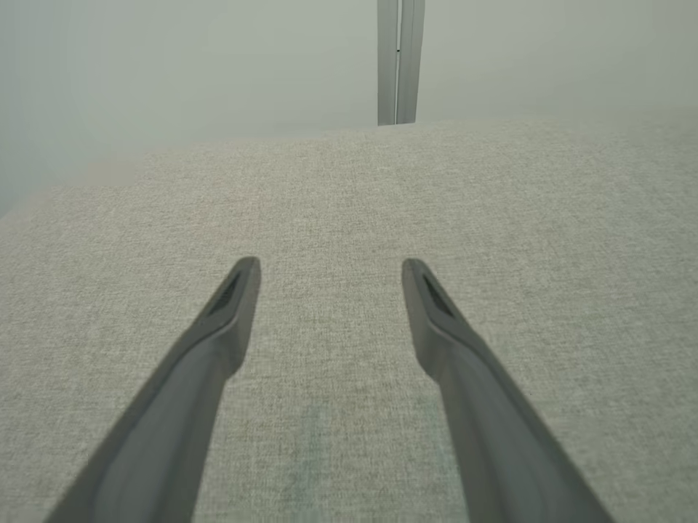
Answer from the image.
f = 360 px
Prompt: How much distance separates the camera from point (22, 438)? Answer in inches. Return JSON.
Response: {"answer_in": 5.6}

Prompt: Okay, point (46, 172) versus point (19, 49): which one's closer to the camera? Return JSON.
Response: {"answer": "point (19, 49)"}

Prompt: i need the depth for point (442, 322)
Answer in inches. Return JSON.
Response: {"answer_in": 3.3}

Prompt: how far away is point (435, 442) from point (442, 322)
Answer in inches. Return JSON.
Response: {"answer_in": 3.1}

Prompt: How much distance separates the camera from point (435, 442)? Answer in inches. Return JSON.
Response: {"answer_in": 5.5}

Prompt: which of point (518, 412) and point (200, 242) does the camera see from farther away
Return JSON.
Response: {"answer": "point (200, 242)"}

